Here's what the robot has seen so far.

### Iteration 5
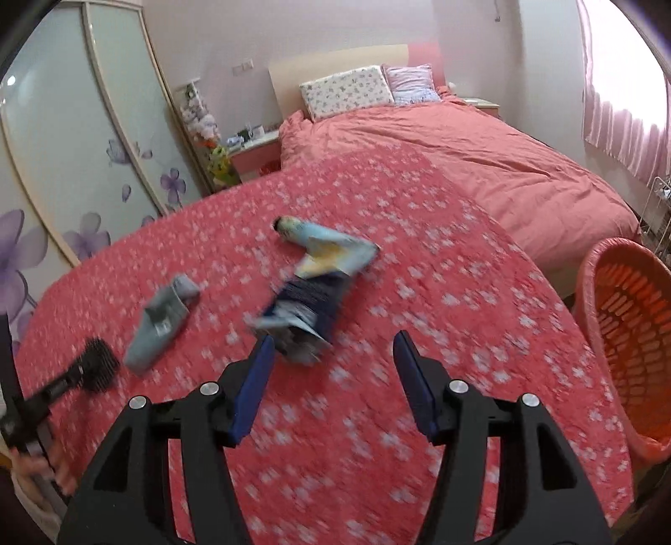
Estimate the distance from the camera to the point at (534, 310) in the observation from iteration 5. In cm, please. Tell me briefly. 15.3 centimeters.
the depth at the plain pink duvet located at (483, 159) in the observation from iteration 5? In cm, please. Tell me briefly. That's 84.8 centimeters.

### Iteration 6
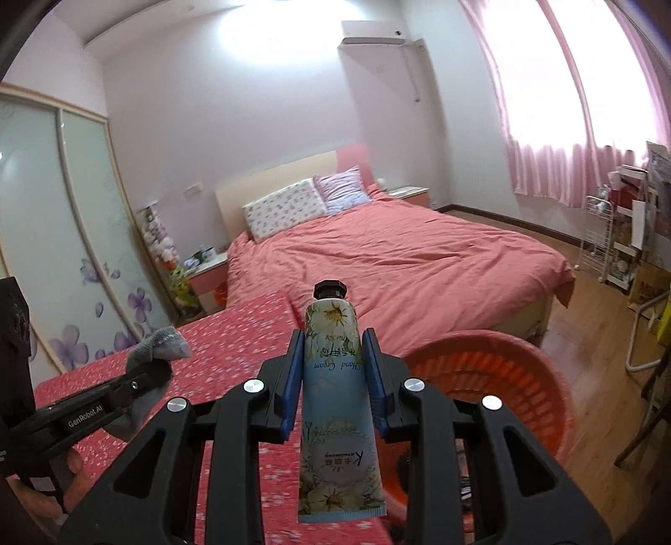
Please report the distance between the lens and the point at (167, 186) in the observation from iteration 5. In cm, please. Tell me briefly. Its depth is about 146.1 centimeters.
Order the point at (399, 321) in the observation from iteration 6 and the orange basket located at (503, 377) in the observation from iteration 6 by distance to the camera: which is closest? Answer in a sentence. The orange basket located at (503, 377) in the observation from iteration 6 is nearer.
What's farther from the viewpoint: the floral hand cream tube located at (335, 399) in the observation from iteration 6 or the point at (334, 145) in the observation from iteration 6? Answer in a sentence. The point at (334, 145) in the observation from iteration 6, it's more distant.
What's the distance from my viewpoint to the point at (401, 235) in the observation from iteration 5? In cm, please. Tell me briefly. About 23.9 centimeters.
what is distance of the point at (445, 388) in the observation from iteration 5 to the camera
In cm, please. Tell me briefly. Maybe 7.2 centimeters.
